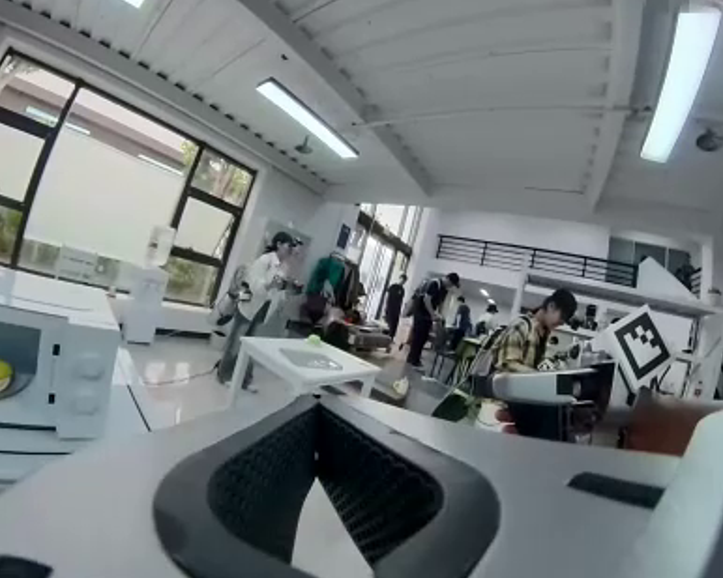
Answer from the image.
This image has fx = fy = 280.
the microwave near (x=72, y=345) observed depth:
1.1 feet.
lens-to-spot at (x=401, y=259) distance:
17.7 feet.
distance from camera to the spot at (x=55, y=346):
1.0 feet.
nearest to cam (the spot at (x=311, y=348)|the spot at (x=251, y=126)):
The spot at (x=311, y=348).
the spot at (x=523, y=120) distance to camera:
6.5 feet.
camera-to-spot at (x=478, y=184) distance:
10.9 feet.
